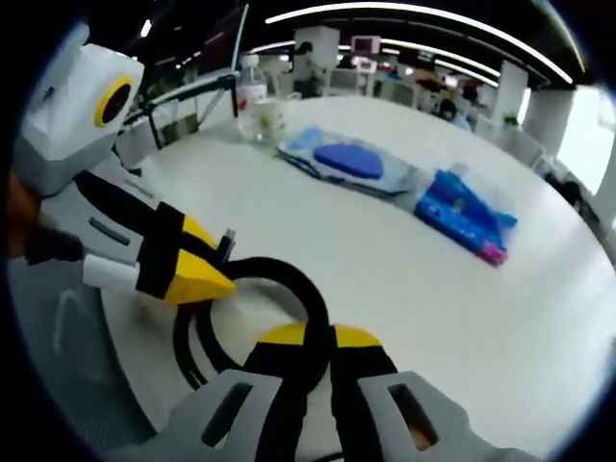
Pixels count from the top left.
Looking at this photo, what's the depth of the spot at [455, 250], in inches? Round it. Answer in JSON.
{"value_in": 7}
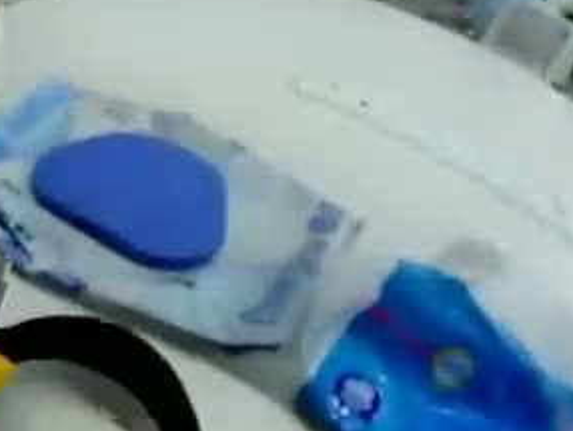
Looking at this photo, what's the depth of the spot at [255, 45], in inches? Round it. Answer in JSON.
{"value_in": 17}
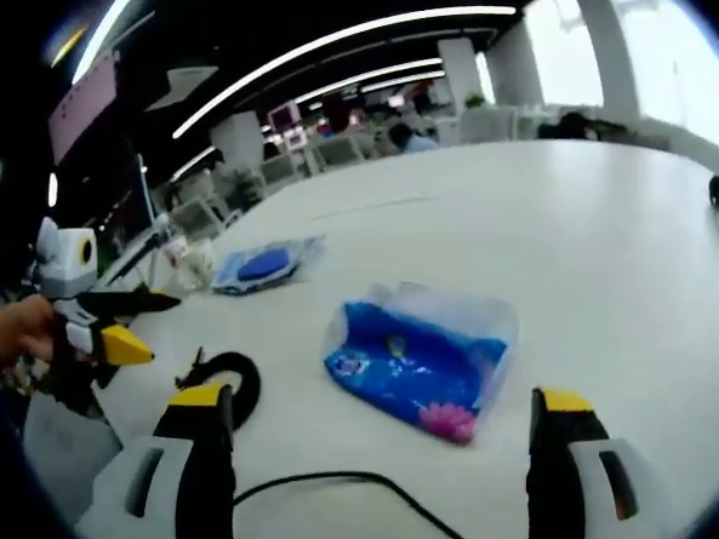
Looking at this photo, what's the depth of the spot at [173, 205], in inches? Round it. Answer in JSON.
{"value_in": 155}
